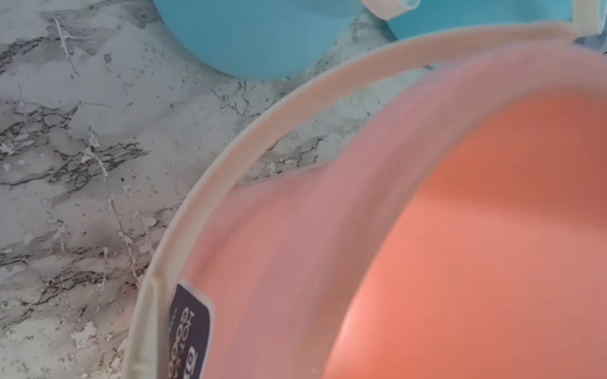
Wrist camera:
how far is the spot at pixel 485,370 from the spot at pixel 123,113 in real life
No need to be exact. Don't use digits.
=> Two hundred sixty-five millimetres.
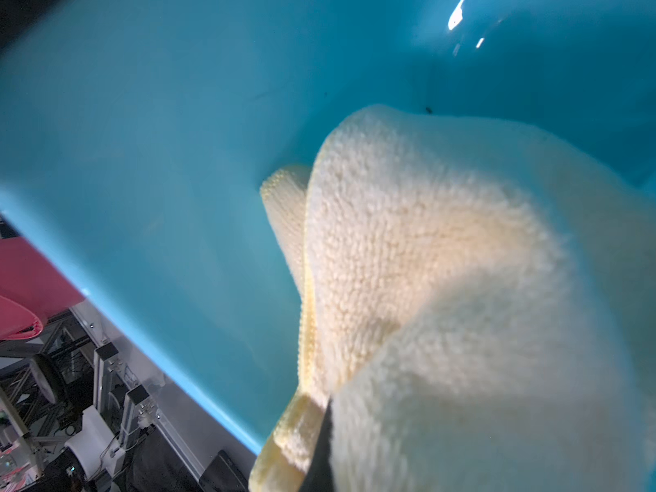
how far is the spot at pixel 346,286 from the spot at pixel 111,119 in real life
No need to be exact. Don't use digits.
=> Sixty-four millimetres.
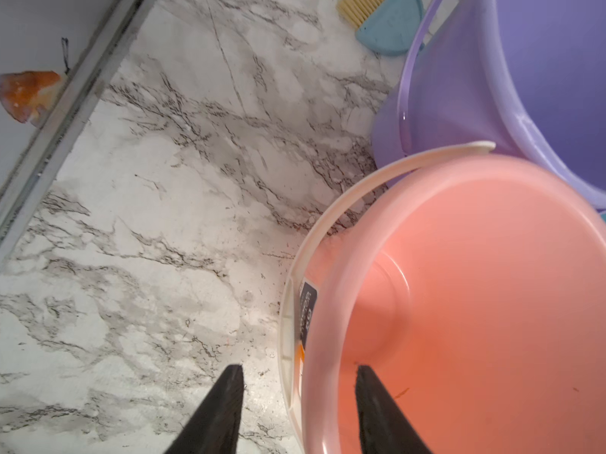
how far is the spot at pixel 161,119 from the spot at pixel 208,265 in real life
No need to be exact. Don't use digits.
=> One hundred fifty-four millimetres.
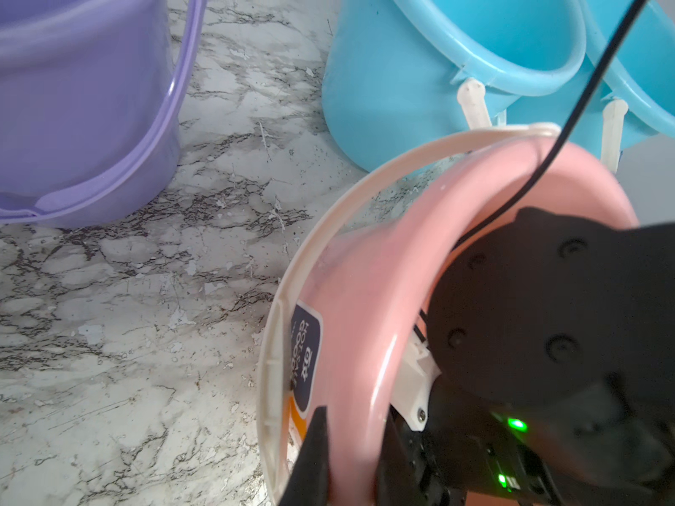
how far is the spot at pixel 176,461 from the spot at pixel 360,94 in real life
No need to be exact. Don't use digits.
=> Three hundred twenty millimetres.
